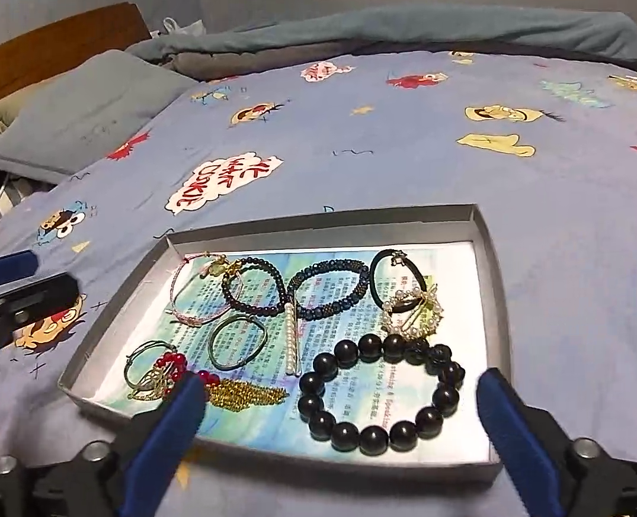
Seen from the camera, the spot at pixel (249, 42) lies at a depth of 42.6 in.
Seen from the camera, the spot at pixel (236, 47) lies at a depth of 43.1 in.
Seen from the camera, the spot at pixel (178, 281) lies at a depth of 13.0 in.
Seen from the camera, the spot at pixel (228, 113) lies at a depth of 29.9 in.
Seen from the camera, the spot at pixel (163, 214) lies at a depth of 17.5 in.
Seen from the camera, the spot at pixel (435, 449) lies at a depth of 6.1 in.
